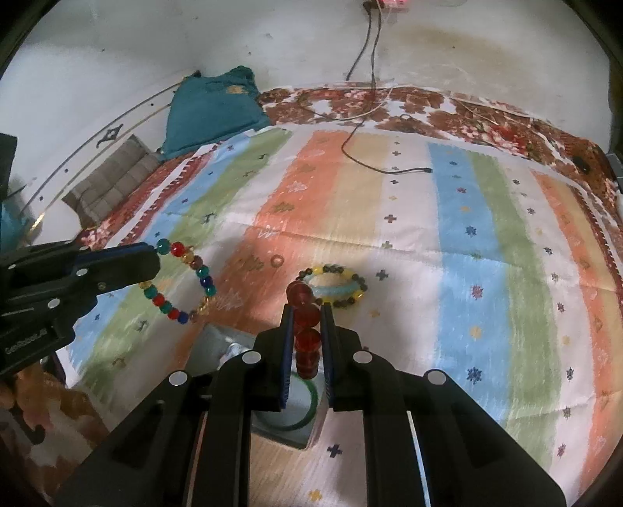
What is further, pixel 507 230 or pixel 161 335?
pixel 507 230

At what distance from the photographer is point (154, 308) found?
0.32m

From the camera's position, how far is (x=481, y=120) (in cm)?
56.3

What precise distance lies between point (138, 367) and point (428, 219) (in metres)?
0.51

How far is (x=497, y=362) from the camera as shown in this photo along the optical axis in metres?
0.20

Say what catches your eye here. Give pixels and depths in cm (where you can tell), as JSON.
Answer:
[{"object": "small ring", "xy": [277, 261]}, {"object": "multicoloured bead bracelet", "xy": [183, 282]}, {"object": "green bangle", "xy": [307, 405]}, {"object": "striped cloth", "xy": [447, 241], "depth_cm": 32.7}, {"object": "yellow-and-dark bead bracelet", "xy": [335, 286]}, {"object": "teal pillow", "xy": [214, 109], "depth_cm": 71.7}]

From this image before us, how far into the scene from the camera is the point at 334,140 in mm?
575

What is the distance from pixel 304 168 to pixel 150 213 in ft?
1.33

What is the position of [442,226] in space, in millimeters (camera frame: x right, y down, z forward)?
(216, -48, 350)

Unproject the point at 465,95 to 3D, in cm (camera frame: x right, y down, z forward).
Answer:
(59.4, -61.1, 61.8)

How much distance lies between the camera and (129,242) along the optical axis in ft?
1.47

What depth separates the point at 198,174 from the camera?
586 mm

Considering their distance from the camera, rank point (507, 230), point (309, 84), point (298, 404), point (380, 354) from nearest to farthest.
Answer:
1. point (298, 404)
2. point (380, 354)
3. point (507, 230)
4. point (309, 84)

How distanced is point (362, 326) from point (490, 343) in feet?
0.57

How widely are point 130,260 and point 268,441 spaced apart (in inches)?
8.71

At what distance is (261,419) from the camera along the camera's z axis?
214mm

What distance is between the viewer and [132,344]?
278 mm

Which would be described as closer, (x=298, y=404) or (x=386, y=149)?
(x=298, y=404)
